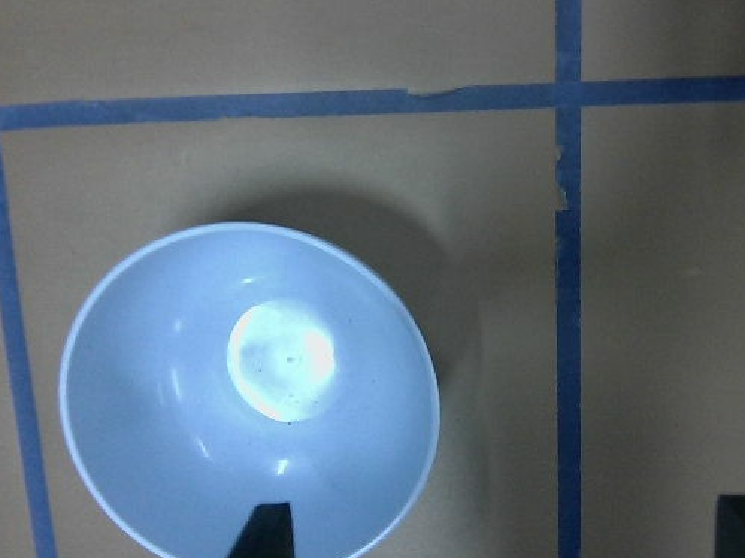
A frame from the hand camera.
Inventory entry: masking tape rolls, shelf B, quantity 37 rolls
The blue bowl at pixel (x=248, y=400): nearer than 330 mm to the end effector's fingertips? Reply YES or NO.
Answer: YES.
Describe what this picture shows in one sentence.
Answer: A pale blue, shiny bowl sits on a brownish surface marked with strips of blue tape, with dark gripper tips showing at the bottom edge and right side.
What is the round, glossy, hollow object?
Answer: A bowl
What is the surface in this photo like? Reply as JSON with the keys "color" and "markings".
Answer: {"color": "brownish", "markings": "strips of blue tape"}
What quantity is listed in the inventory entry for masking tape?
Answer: 37 rolls
